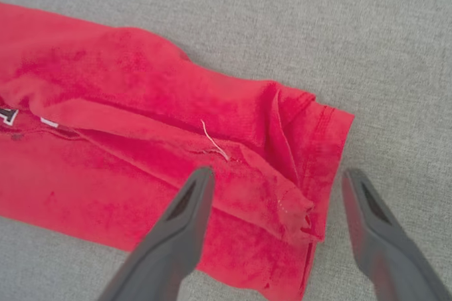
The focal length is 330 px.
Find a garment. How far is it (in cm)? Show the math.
Position in the image: (44, 115)
Endpoints: (59, 230), (121, 28)
Size in the image = √((121 − 59)² + (230 − 28)²) = 211 px
True size ≈ 14.3 cm
Depth = focal length × true size ÷ size in the image = 330 × 14.3 ÷ 211 = 22.4 cm
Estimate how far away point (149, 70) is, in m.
0.209
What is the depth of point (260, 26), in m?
0.232
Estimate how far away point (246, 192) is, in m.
0.176
